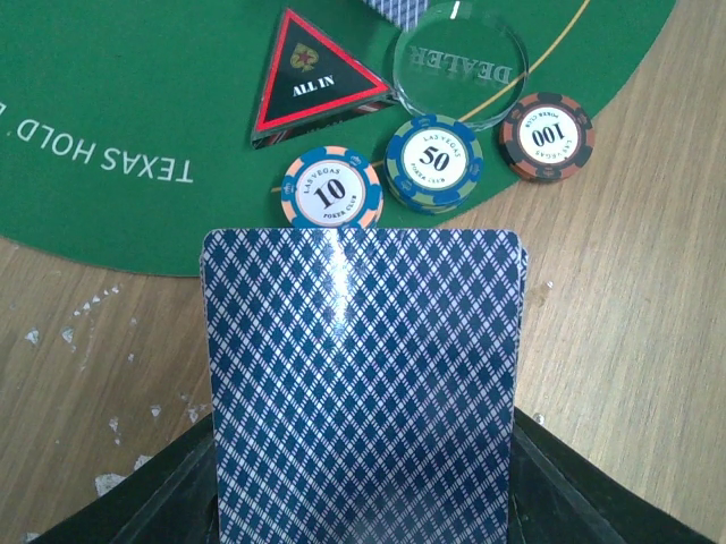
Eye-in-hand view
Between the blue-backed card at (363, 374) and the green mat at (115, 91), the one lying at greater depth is the green mat.
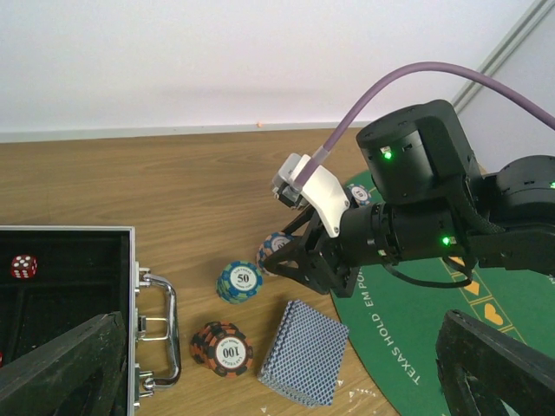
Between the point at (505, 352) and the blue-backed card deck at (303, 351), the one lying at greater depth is the blue-backed card deck at (303, 351).
